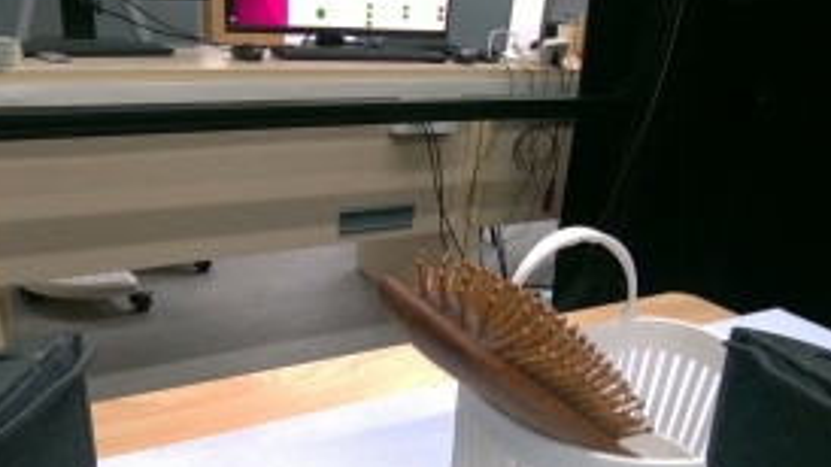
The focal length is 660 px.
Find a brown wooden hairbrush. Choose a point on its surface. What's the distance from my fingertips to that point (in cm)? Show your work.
Where the fingertips would meet: at (385, 359), depth ~ 11.4 cm
Brown wooden hairbrush: at (495, 338), depth ~ 23.9 cm
Ahead = object depth - fingertip depth = 23.9 - 11.4 = 12.5 cm
Right of the fingertips ~ 5.1 cm
Down from the fingertips ~ 0.1 cm
Distance = sqrt(ahead**2 + right**2 + down**2) = sqrt(12.5**2 + 5.1**2 + 0.1**2) = 13.5 cm
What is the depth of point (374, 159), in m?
1.554
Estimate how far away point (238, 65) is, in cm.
137.8
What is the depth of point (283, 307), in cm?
201.1
